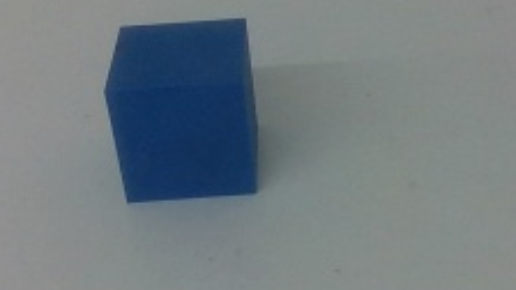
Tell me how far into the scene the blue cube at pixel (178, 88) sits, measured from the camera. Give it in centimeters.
36.6cm

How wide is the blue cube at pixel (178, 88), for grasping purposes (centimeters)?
5.0cm

